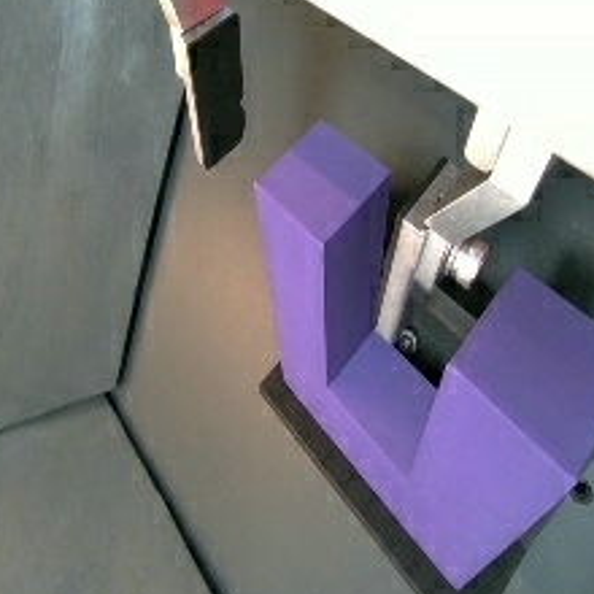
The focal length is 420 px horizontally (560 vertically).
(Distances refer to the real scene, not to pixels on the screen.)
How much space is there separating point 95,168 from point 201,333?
0.378ft

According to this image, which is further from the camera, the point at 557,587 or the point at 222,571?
the point at 222,571

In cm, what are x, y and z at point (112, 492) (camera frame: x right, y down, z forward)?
(-15.0, 11.9, 33.0)

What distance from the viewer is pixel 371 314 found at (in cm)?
16.6

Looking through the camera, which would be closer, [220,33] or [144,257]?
[220,33]

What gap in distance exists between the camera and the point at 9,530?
0.33 meters

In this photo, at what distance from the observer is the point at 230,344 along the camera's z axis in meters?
0.28

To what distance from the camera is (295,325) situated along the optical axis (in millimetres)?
160

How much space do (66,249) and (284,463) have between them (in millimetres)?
204

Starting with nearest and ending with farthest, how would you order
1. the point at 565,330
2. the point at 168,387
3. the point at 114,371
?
the point at 565,330 < the point at 168,387 < the point at 114,371

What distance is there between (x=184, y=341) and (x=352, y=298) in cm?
18.9

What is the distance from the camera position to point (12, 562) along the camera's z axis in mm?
316

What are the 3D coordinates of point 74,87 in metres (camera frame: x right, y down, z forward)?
(-0.148, -0.105, 0.273)

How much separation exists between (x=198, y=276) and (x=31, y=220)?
0.435ft

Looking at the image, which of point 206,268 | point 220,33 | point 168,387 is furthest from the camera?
point 168,387

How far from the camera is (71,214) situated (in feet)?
0.99

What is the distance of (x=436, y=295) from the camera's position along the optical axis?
14.6cm

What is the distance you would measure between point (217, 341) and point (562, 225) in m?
0.20

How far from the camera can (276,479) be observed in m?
0.26

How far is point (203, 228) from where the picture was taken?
0.931 feet

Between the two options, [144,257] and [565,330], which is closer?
[565,330]

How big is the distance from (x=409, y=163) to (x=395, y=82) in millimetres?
30

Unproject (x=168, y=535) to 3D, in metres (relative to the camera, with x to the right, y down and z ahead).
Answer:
(-0.097, 0.136, 0.311)
